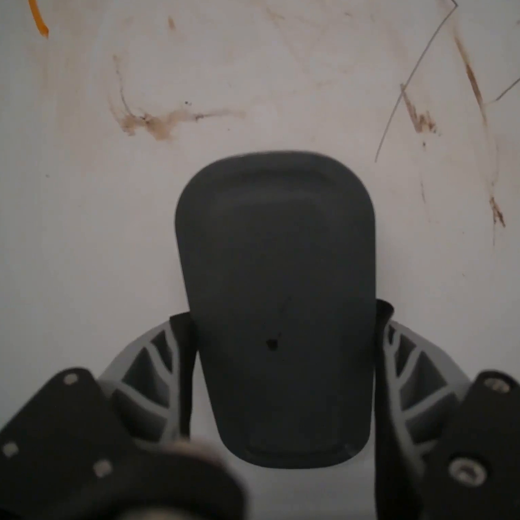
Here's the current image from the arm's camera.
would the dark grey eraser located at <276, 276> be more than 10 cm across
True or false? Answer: false
